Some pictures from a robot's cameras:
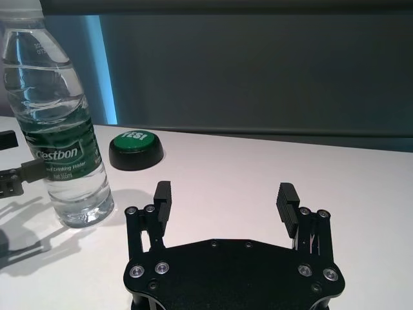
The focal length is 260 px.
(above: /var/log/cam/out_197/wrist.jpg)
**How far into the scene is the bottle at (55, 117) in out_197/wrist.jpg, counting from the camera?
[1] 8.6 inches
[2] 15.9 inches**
1

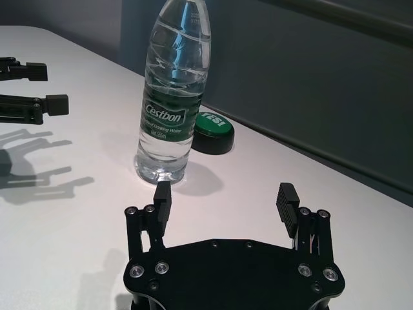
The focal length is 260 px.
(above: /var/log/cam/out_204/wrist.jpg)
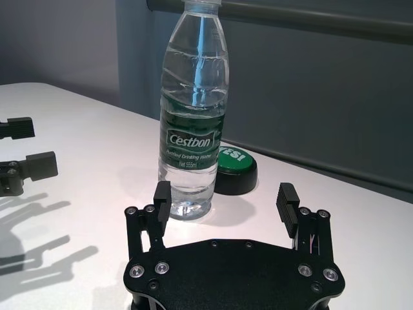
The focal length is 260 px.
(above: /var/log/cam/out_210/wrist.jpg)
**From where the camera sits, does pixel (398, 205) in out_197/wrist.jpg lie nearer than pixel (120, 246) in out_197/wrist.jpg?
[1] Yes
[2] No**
2

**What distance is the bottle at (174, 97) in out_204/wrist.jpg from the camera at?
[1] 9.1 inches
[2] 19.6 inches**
1

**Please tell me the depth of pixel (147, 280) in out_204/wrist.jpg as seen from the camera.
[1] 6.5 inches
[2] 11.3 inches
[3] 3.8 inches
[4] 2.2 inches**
3

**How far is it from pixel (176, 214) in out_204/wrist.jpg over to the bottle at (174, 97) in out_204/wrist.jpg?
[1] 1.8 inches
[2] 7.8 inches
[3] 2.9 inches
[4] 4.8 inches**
4

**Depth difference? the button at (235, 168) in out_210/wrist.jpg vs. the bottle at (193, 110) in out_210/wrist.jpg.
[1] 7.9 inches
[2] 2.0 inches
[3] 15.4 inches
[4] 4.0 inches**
4

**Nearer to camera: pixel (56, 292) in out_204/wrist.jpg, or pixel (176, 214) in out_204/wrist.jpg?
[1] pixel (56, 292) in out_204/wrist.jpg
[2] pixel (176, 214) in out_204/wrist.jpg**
1

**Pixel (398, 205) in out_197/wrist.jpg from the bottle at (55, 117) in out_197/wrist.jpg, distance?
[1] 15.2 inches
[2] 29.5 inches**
1

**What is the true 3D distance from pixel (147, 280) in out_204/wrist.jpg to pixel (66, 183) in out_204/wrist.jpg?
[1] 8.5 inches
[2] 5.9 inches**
1

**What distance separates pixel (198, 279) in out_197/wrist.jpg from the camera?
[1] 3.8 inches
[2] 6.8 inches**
1

